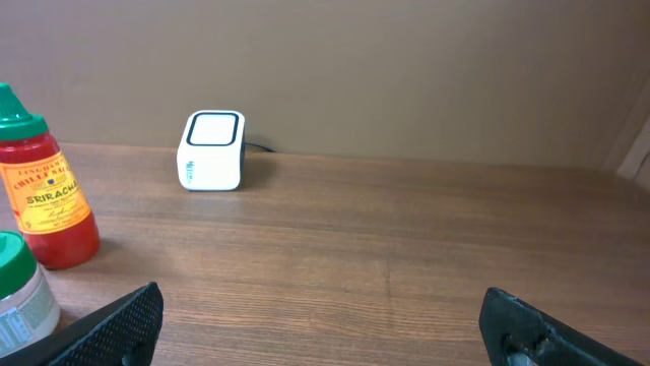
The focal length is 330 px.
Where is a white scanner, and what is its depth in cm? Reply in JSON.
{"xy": [210, 147], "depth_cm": 48.0}
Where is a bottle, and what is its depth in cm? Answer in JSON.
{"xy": [55, 218], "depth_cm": 31.3}
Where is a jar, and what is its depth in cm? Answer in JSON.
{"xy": [30, 310], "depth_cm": 24.2}
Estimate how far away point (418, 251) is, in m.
0.39
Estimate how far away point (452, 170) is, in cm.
59.7
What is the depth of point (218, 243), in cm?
38.7
